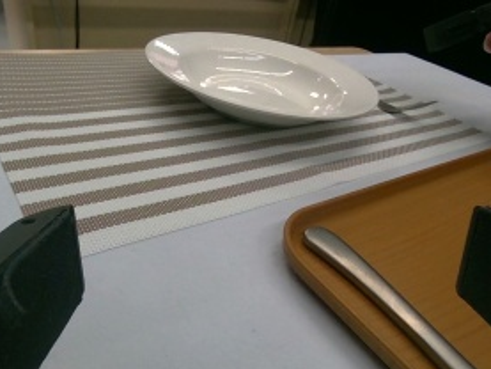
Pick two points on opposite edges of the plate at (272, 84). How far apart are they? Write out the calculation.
Real size ≈ 19.2 cm
Edge pixels: (149, 58), (375, 104)
Apparent size = √((375 - 149)² + (104 - 58)²) = 231 px
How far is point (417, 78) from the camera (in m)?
0.57
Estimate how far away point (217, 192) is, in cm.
24.1
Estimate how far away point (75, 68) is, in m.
0.37
